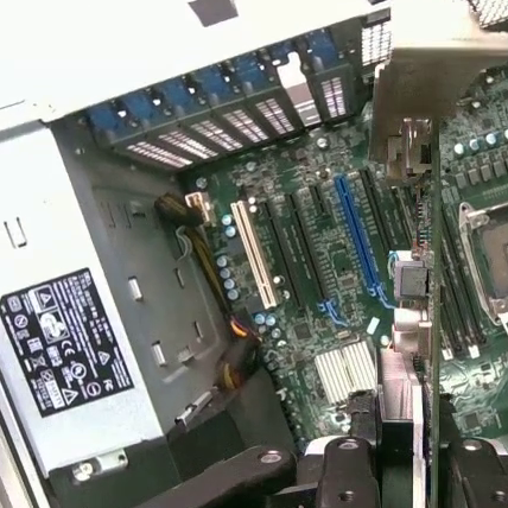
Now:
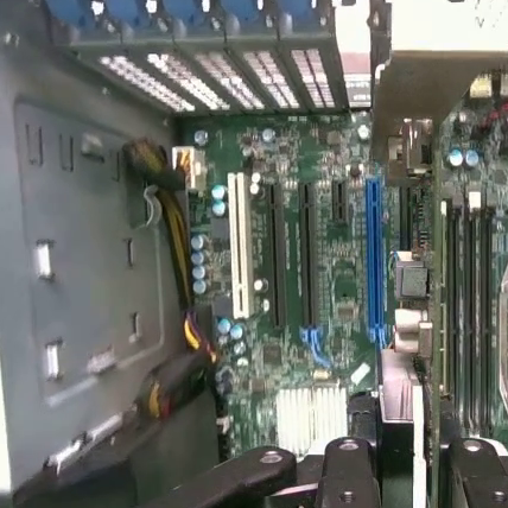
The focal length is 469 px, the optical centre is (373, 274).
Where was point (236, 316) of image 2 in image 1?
[267, 307]
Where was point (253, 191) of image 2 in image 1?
[252, 211]
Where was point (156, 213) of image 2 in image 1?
[188, 246]
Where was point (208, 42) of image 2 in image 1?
[200, 114]
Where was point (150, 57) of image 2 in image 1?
[160, 136]
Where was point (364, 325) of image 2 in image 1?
[365, 287]
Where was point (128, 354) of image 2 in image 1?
[200, 350]
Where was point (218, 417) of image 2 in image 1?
[276, 389]
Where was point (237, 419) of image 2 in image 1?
[290, 388]
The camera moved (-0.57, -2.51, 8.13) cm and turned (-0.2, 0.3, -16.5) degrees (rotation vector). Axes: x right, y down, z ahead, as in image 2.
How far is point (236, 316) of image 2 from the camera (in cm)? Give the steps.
Same point in image 1: (267, 307)
Lens distortion: small
Without the rotation = (267, 307) rotated by (0.2, -0.3, 16.5) degrees = (260, 274)
Shift in y = 274 - 316 = -42 px
Pixels from centre = 274 - 274 = 0 px
Depth = (focal length * move down - pixels from centre * move ahead) / shift = (469 * (-2.51) - 0 * 8.13) / (-42) = (-1177.19 - 0) / (-42) = -1177.19 / (-42) = 28.0 cm
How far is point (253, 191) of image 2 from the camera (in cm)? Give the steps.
Same point in image 1: (252, 211)
Lens distortion: small
Without the rotation = (252, 211) rotated by (0.2, -0.3, 16.5) degrees = (273, 177)
Shift in x = 273 - 253 = 20 px
Pixels from centre = 273 - 373 = -100 px
Depth = (focal length * move right - pixels from centre * move ahead) / shift = (469 * (-0.57) - (-100) * 8.13) / 20 = (-267.33 - (-813)) / 20 = 545.67 / 20 = 27.3 cm
